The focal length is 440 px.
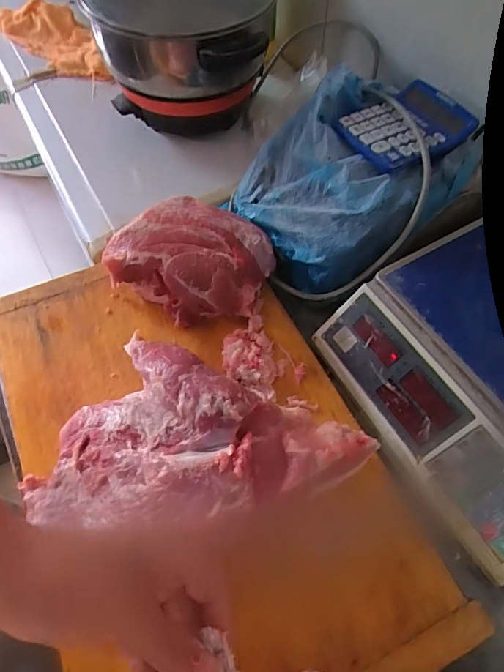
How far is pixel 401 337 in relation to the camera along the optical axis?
507 millimetres

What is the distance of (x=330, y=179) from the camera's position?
565mm

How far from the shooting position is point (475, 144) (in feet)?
1.879

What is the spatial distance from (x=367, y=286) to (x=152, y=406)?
0.288 meters

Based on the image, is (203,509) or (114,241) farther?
(114,241)

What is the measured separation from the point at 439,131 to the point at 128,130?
535mm

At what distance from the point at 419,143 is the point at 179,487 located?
0.491 meters

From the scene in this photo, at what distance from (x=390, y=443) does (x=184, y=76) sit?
635mm

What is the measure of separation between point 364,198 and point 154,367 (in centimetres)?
32.4

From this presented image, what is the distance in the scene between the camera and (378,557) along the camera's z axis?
1.412 ft

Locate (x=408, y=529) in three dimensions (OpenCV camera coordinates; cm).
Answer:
(15.8, 19.5, 44.7)

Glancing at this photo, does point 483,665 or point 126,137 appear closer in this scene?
point 483,665

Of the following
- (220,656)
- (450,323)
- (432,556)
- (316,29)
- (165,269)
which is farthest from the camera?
(316,29)

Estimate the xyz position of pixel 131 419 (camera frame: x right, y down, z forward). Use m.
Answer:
(-0.121, 0.084, 0.444)

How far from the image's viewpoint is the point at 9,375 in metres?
0.528

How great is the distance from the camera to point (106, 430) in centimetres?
44.5

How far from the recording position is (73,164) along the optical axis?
2.544 ft

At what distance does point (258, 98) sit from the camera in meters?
0.846

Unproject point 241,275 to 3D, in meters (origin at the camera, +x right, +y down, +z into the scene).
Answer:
(-0.013, -0.074, 0.547)

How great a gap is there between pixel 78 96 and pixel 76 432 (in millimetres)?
669

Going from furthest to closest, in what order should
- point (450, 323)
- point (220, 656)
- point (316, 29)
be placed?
1. point (316, 29)
2. point (450, 323)
3. point (220, 656)

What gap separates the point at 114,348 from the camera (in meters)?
0.558

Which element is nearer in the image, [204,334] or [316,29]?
[204,334]
